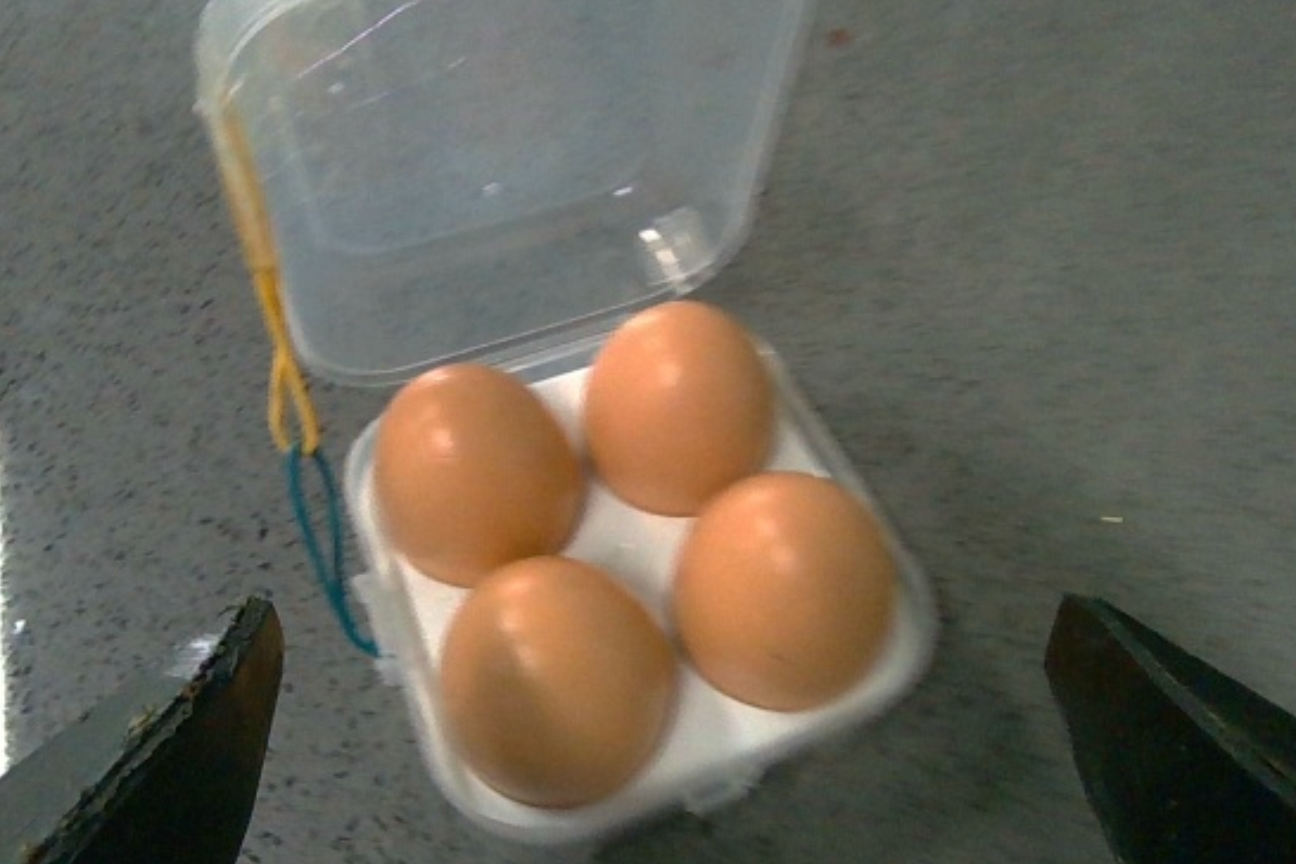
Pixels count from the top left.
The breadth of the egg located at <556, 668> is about 1.6 inches.
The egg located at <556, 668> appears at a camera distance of 6.1 inches.
